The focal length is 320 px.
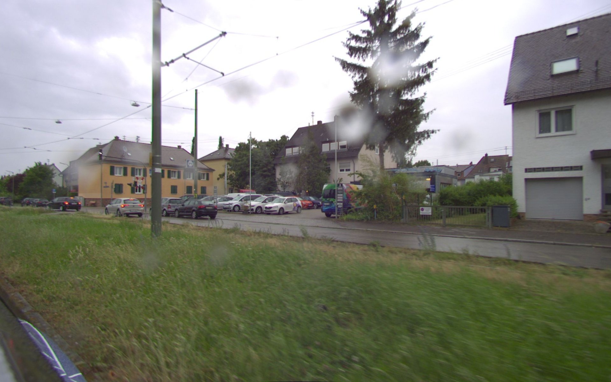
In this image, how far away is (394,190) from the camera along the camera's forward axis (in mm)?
20911

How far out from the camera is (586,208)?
15.1m

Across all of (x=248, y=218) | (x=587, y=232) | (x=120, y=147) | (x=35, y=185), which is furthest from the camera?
(x=35, y=185)

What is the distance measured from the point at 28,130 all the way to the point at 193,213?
40.0 ft

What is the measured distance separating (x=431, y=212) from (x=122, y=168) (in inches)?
1917

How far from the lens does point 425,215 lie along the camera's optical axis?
64.2ft

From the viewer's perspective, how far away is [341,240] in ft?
36.8

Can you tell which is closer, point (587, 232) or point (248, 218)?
point (587, 232)

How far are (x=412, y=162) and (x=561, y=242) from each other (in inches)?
1798

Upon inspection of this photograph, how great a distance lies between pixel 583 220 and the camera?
1514cm

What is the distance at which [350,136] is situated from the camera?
46869mm

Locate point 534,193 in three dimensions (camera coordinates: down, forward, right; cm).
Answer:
(18, 1670, 1230)

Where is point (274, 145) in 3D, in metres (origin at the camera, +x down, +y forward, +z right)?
(-7.80, 57.05, -4.74)

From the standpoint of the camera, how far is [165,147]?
61.1 meters

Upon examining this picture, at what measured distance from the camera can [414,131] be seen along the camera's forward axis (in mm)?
17909

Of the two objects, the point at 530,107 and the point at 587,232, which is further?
the point at 530,107

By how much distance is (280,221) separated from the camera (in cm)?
2151

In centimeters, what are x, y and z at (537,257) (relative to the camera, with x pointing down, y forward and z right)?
(337, 1639, 1222)

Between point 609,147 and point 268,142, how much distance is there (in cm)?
4994

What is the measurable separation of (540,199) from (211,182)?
5589cm

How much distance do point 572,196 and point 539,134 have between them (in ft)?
11.0

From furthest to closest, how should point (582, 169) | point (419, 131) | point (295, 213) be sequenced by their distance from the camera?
point (295, 213), point (419, 131), point (582, 169)
